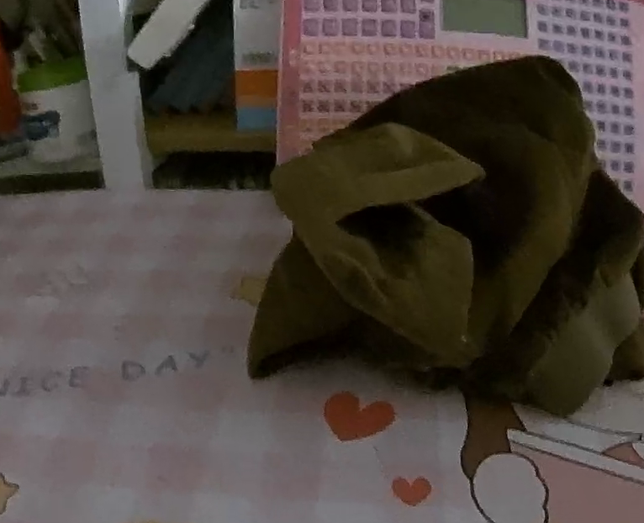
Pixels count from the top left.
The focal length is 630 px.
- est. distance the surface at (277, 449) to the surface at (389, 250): 0.101 m
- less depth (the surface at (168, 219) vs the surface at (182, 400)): the surface at (182, 400)
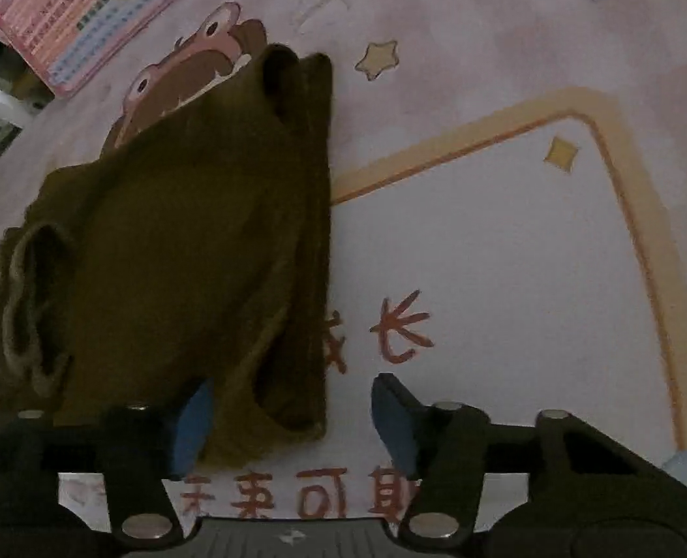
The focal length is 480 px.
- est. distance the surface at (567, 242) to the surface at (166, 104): 0.301 m
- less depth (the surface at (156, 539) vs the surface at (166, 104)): the surface at (156, 539)
